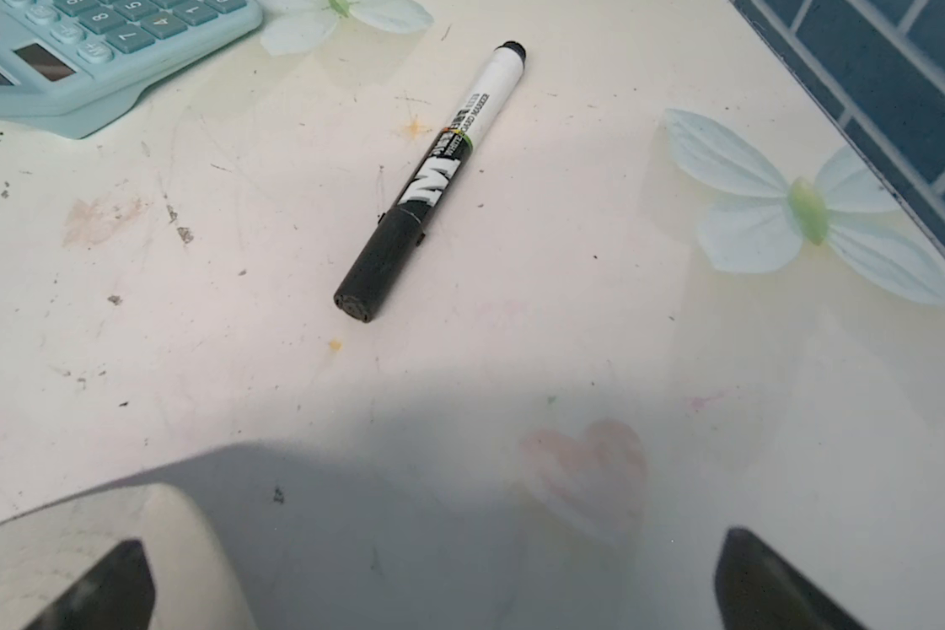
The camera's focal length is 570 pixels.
Question: How far is the black marker at pixel [432, 182] from the fingertips, broken down into sideways, up-down and forward-back?
Answer: right by 0.4 centimeters, up by 0.5 centimeters, forward by 14.3 centimeters

Question: How far should you strafe to line up with the light-blue calculator at pixel [40, 23]?
Answer: left by 17.4 centimeters

Question: Forward distance along the tool axis, fingertips to the light-blue calculator at pixel [40, 23]?
Answer: 20.6 centimeters

Question: From the wrist camera's point of view, how high or low is the light-blue calculator at pixel [40, 23] relative to the gripper's aim?
Answer: up by 5.2 centimeters

